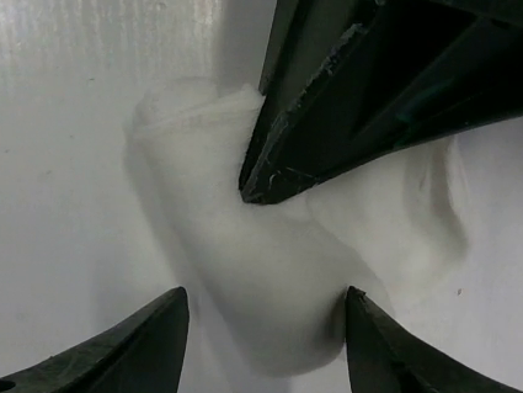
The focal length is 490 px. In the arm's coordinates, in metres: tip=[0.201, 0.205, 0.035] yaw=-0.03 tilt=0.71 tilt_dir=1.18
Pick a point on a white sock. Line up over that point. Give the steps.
White sock: at (246, 270)
Spot straight below the gripper: (250, 282)
Gap right in the picture ≈ -0.001 m
Gap up in the picture ≈ 0.005 m
Picture right, in the arm's axes = (cos(yaw), sin(yaw)) = (cos(-0.03), sin(-0.03)) = (1.000, -0.030)
Picture up, in the arm's axes = (-sin(yaw), cos(yaw)) = (0.030, 1.000)
Move = gap right × picture right + gap up × picture up = -0.001 × (1.000, -0.030) + 0.005 × (0.030, 1.000) = (-0.001, 0.005) m
Target = tip + move = (0.201, 0.205) + (-0.001, 0.005) = (0.200, 0.210) m
Distance to move = √((-0.001)² + 0.005²) = 0.005 m
Lined up to begin with (within 0.02 m)? 0.005 < 0.02, so yes
